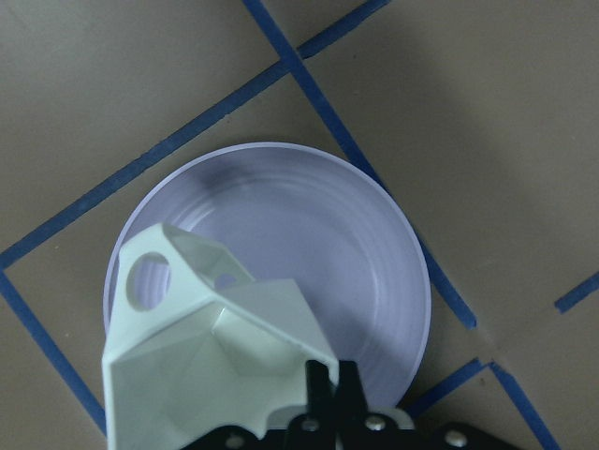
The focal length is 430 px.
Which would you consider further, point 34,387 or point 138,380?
point 34,387

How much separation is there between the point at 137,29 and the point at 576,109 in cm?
29.7

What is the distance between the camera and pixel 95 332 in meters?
0.287

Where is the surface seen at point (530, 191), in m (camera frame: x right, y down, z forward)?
(0.154, -0.022, 0.294)

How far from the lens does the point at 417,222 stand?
11.49 inches

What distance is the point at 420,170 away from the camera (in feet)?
0.953

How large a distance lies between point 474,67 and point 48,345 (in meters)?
0.339

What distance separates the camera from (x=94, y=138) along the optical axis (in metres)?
0.281

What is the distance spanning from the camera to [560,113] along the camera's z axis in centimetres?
29.3

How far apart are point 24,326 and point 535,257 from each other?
34.6 cm

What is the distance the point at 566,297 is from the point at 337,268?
0.160 m

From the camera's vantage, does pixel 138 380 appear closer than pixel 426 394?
Yes

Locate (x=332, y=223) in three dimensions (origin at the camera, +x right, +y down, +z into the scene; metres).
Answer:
(0.019, 0.000, 0.285)

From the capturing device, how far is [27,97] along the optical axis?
278mm

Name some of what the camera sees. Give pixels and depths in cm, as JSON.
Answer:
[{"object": "cup", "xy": [216, 366], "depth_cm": 19.6}, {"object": "plate", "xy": [319, 245], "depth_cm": 28.6}]

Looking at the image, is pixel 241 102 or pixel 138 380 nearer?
pixel 138 380

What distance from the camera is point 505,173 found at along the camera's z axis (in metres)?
0.293

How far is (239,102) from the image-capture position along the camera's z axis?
0.930 feet
